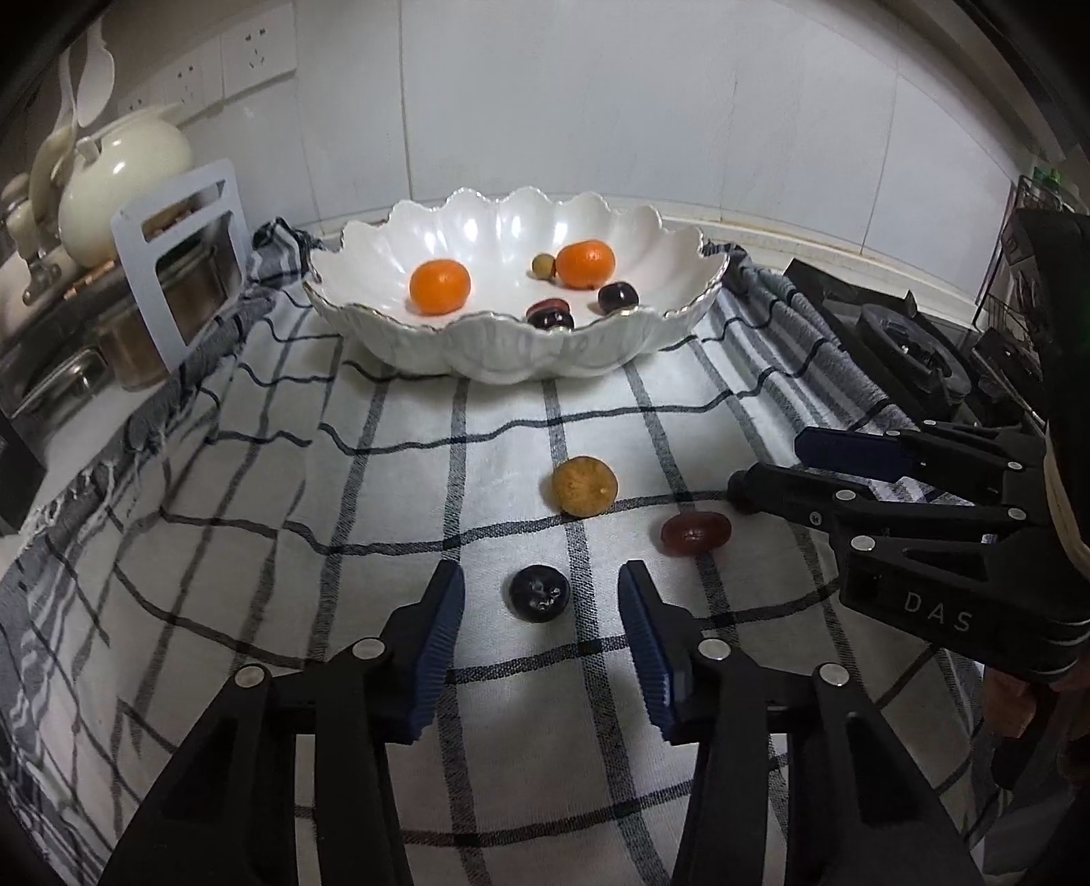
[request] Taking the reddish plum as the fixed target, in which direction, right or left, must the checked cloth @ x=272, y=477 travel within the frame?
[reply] Right
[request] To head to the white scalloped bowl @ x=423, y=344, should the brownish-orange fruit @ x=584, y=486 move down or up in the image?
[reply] Up
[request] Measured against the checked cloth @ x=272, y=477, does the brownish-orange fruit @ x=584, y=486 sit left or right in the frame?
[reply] Right
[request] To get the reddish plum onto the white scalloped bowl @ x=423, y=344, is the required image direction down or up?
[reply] Up
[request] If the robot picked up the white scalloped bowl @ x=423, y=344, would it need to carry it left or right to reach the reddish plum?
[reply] Right
